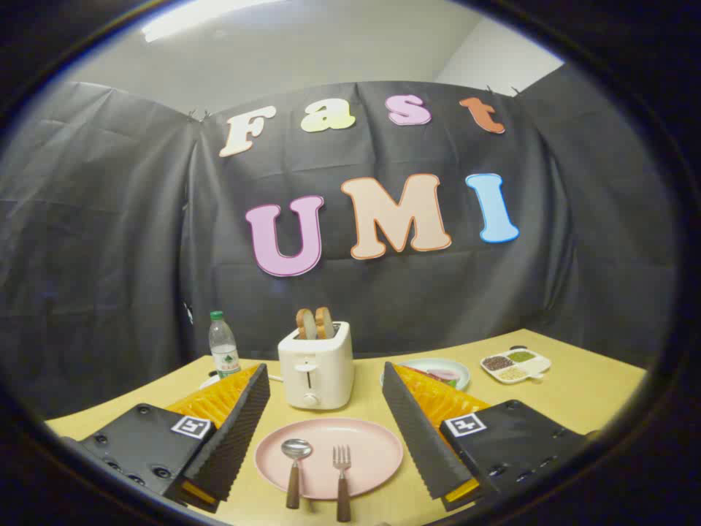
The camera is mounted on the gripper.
distance camera to the white toaster located at (316,365)	38.0 cm.
the surface at (382,419) camera range	34.8 cm.
closer to camera (the pale green plate located at (464,376) vs the pink plate located at (364,442))	The pink plate.
the divided white dish located at (515,364) camera depth	42.5 cm.
camera-to-surface at (447,399) distance	9.1 cm.
distance camera to the surface at (320,303)	77.6 cm.
